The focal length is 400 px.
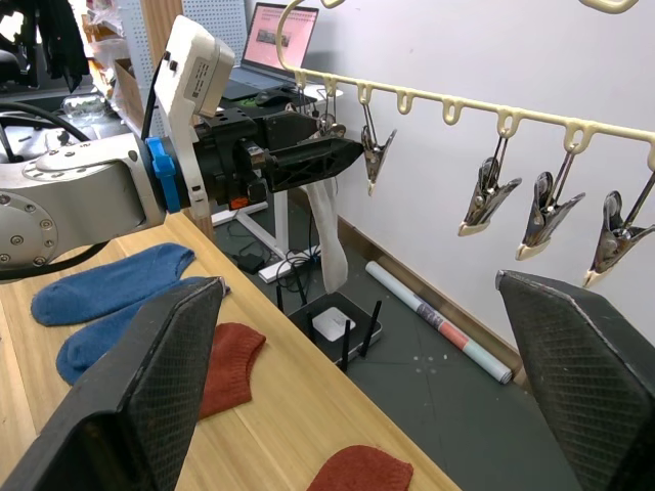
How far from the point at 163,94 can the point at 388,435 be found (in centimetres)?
31.5

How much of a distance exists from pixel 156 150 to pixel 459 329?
1.169 meters

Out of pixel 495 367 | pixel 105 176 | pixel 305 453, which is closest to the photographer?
pixel 105 176

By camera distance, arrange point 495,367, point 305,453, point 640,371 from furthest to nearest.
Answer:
point 495,367 → point 305,453 → point 640,371

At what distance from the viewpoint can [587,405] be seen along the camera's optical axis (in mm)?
70

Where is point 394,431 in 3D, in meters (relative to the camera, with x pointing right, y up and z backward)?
(0.062, -0.166, -0.347)

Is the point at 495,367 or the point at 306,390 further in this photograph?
the point at 495,367

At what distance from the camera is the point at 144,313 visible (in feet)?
0.250

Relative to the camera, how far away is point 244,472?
0.324 m

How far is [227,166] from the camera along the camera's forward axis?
244 millimetres

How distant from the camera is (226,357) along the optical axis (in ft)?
1.276

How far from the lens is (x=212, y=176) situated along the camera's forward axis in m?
0.242

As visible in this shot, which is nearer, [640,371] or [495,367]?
[640,371]

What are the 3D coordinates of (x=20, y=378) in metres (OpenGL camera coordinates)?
(-0.305, -0.137, -0.395)

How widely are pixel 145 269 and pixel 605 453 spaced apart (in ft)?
1.669

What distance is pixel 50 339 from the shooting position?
434 mm

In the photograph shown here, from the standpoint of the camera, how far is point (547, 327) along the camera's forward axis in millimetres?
83

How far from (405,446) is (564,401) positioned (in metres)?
0.295

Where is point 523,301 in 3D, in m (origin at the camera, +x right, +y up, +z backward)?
(0.047, -0.014, -0.093)

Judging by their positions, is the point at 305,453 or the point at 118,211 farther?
the point at 305,453

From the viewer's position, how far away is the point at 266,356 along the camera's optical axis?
1.346ft

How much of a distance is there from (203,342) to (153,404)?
0.078ft
